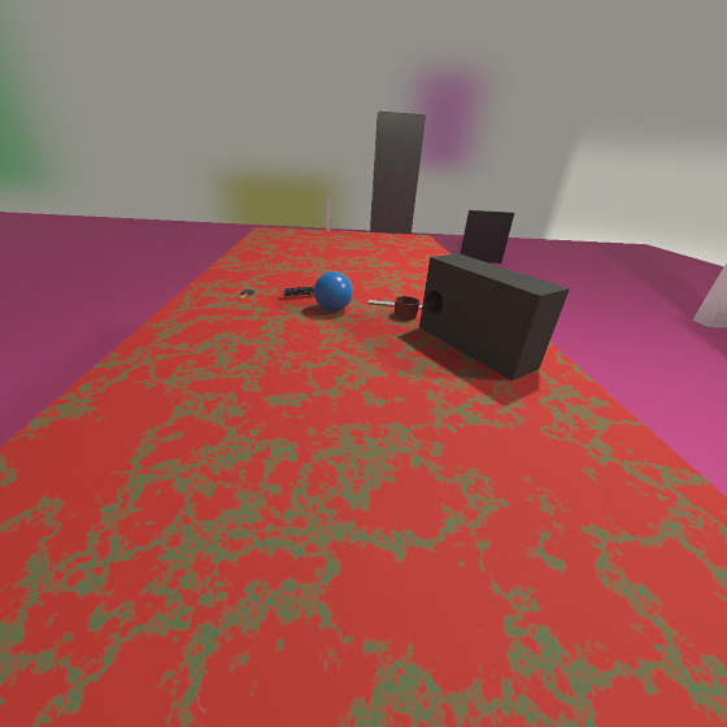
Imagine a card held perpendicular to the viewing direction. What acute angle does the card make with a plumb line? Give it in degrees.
31
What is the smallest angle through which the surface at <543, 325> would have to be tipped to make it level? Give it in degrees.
90
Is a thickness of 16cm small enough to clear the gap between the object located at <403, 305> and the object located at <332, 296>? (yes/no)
No
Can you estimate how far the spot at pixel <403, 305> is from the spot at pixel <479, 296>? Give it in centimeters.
15
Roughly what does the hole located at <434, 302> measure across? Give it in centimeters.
4
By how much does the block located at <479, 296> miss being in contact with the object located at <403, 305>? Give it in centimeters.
3
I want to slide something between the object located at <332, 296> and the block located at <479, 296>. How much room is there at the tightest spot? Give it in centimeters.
12
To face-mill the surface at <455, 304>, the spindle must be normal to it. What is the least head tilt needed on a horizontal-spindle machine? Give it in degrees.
0
